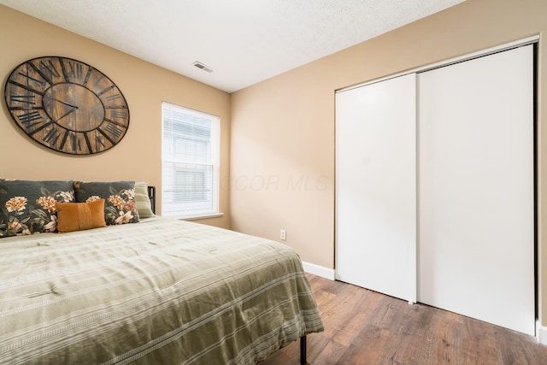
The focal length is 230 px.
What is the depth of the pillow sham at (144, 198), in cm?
237.3
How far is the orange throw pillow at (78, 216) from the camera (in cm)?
178.2
